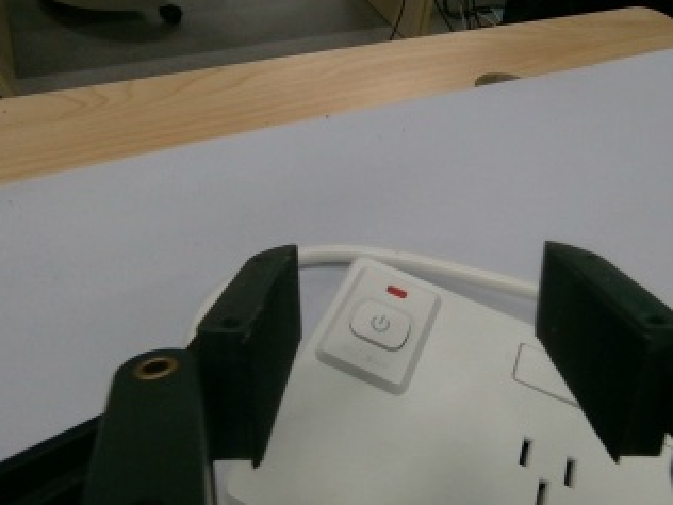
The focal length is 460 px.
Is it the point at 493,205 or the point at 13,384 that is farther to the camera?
the point at 493,205

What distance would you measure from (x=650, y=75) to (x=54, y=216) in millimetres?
369

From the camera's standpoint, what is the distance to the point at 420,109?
25.8 centimetres

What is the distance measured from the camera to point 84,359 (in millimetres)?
160

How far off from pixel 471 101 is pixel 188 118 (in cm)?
16.6

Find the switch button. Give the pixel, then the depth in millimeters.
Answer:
(380, 324), 142 millimeters

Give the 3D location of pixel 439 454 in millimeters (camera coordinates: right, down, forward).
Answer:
(28, 54, 122)

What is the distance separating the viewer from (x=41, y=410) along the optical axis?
149 millimetres

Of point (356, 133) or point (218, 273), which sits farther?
point (356, 133)

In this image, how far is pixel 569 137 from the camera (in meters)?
0.253

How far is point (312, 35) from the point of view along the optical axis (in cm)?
154.2

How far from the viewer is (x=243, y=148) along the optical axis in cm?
23.0

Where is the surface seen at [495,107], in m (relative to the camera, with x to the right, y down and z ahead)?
(0.094, -0.086, 0.266)

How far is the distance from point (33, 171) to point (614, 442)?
0.877ft

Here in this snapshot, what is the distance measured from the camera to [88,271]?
181 mm

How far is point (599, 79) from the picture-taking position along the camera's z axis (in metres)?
0.295

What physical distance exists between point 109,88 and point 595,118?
0.293 meters

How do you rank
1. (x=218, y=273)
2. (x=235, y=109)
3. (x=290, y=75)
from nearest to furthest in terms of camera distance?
(x=218, y=273) < (x=235, y=109) < (x=290, y=75)
